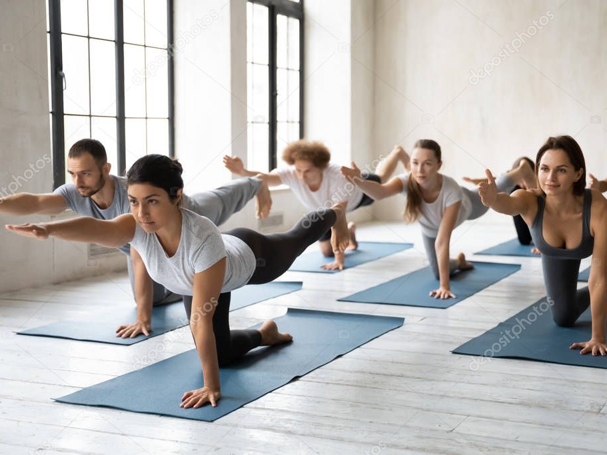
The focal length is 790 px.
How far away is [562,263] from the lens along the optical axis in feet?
10.9

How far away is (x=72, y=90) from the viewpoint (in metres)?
5.02

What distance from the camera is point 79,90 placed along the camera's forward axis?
16.7 feet

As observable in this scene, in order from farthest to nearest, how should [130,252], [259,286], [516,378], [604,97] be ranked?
[604,97] → [259,286] → [130,252] → [516,378]

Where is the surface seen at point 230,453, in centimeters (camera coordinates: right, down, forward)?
(-20, 60, 210)

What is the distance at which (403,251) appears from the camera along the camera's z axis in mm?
6000

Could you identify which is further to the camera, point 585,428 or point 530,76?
point 530,76

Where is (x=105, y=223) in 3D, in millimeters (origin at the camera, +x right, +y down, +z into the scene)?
(-610, -12, 2423)

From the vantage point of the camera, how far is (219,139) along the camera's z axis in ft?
20.0

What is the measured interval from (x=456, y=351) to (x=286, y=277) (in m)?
1.93

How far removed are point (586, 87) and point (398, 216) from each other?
2.27 meters

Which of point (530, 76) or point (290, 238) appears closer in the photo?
point (290, 238)

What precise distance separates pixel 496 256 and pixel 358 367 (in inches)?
120

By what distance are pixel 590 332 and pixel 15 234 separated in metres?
3.02

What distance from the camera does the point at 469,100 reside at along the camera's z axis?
308 inches

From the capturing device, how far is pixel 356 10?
7.76 m

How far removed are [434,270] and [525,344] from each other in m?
1.53

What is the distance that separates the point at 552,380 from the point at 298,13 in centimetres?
565

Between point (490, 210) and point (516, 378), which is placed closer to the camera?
point (516, 378)

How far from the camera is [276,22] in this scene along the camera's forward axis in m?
7.18

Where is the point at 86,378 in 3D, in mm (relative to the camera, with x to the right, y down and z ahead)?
(-768, 535, 2782)

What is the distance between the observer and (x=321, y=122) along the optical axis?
7847mm

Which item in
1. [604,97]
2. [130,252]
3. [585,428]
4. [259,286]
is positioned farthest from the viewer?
[604,97]
